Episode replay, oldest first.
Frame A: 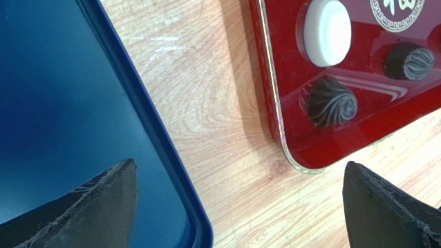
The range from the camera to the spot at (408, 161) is 32.8 cm.
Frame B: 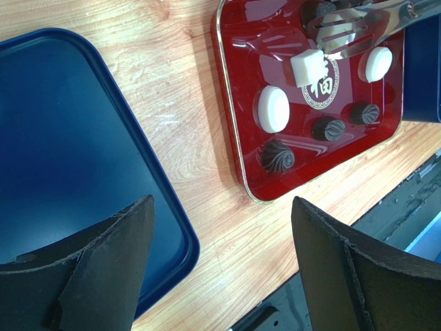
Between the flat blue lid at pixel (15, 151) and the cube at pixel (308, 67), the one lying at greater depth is the cube.
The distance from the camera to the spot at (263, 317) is 29.8 cm.
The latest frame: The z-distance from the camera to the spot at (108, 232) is 9.5 cm.
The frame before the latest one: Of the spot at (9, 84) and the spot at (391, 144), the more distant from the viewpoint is the spot at (391, 144).
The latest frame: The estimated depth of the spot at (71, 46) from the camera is 17.0 cm.
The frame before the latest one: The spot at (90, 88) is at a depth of 19.7 cm.
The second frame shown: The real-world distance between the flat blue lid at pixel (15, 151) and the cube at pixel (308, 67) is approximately 22.2 cm.
